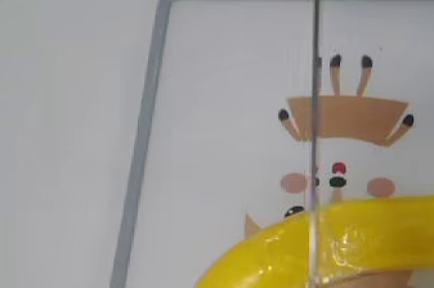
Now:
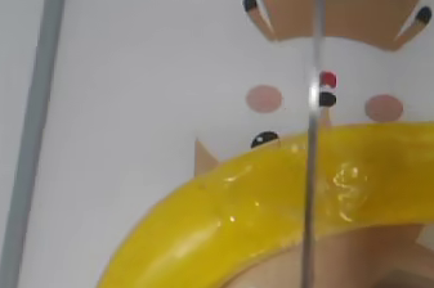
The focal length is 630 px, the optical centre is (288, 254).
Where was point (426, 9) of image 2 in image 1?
[410, 116]
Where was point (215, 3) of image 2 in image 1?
[259, 116]
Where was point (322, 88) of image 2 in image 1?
[335, 174]
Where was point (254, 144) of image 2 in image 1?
[286, 215]
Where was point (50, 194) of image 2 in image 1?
[142, 255]
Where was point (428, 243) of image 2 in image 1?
[416, 285]
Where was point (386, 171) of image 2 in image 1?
[378, 233]
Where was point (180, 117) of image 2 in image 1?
[234, 197]
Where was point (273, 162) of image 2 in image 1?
[300, 228]
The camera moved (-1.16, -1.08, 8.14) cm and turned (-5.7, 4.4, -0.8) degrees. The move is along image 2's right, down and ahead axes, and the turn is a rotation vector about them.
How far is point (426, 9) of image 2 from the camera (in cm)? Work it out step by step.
Match in image 1: (410, 116)
Lens distortion: small
Corrected for the turn = (410, 116) rotated by (5.7, -4.4, 0.8) degrees = (365, 52)
Disparity in x = 365 − 426 = -61 px
Pixels from centre = 365 − 288 = 77 px
Depth = (focal length × move right − pixels from centre × move ahead) / disparity = (630 × (-1.16) − 77 × 8.14) / (-61) = (-730.8 − 626.78) / (-61) = -1357.58 / (-61) = 22.3 cm
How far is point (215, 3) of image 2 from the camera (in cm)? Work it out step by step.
Match in image 1: (259, 116)
Lens distortion: small
Corrected for the turn = (259, 116) rotated by (5.7, -4.4, 0.8) degrees = (211, 47)
Disparity in y = 47 − 3 = 44 px
Pixels from centre = 47 − 254 = -207 px
Depth = (focal length × move down − pixels from centre × move ahead) / disparity = (630 × (-1.08) − (-207) × 8.14) / 44 = (-680.4 − (-1684.98)) / 44 = 1004.58 / 44 = 22.8 cm
